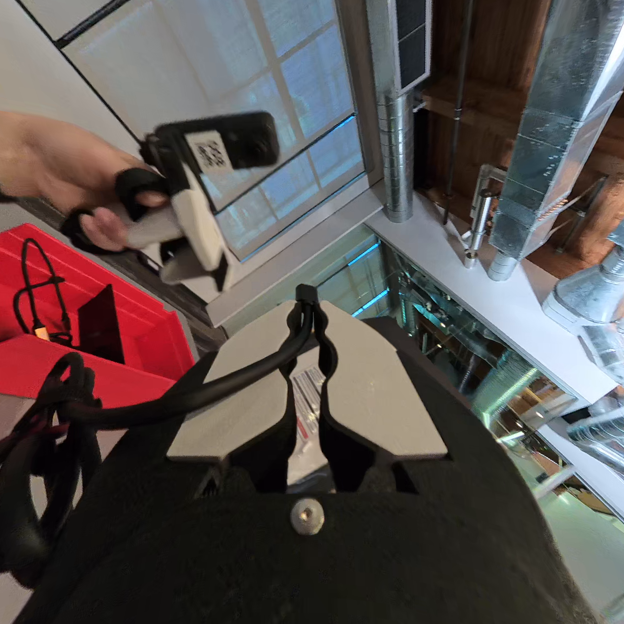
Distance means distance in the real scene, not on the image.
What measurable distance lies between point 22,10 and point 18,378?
269.7 centimetres

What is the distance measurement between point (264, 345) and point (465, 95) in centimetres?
331.5

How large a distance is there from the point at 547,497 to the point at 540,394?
132.1 cm

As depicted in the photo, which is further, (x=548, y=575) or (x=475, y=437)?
(x=475, y=437)

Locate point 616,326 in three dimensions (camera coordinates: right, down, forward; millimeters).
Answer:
(2225, 109, 2076)

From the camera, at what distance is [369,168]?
3.706 meters

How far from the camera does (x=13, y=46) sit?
176.6 cm

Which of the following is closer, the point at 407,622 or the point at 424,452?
the point at 407,622

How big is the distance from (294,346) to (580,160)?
251.9 centimetres

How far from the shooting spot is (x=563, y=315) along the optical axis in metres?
2.384

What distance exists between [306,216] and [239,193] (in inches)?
36.12

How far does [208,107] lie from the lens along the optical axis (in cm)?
251.1

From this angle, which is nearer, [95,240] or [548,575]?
[548,575]

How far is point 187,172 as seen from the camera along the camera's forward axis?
0.672 ft

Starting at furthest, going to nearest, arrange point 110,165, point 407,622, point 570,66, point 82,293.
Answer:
point 570,66 > point 82,293 > point 110,165 > point 407,622

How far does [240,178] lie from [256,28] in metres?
1.155

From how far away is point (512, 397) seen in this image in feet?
14.324

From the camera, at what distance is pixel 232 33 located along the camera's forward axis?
228.2cm

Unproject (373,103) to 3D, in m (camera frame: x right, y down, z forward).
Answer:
(0.663, -2.281, 3.159)

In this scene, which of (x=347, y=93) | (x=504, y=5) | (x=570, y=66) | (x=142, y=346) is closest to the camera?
(x=142, y=346)

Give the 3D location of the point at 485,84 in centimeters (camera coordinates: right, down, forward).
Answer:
(147.0, -193.5, 246.2)

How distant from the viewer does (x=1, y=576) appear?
0.763 ft

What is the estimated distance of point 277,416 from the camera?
72 millimetres
